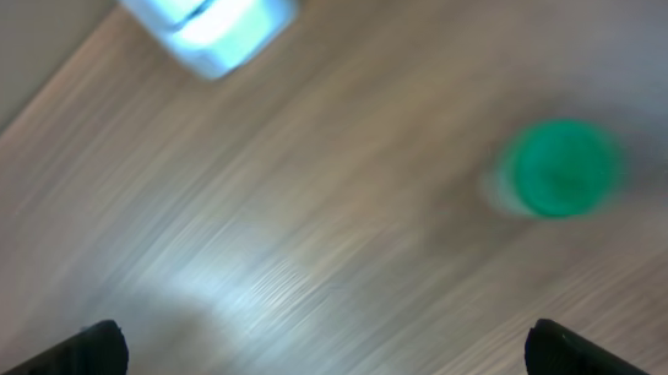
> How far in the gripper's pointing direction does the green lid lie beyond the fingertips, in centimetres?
15.2 cm
